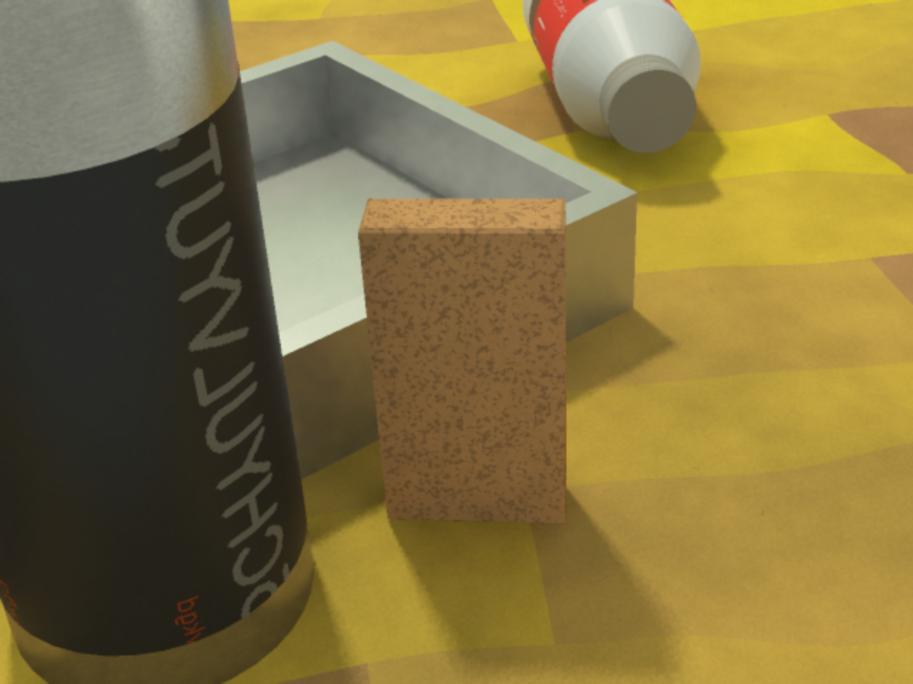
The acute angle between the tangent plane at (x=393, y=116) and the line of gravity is 0 deg.
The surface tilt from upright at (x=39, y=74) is 0 deg.
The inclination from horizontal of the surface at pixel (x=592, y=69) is 66 deg.
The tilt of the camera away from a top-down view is 55 deg.
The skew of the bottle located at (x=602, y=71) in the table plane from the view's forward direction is 6 deg.
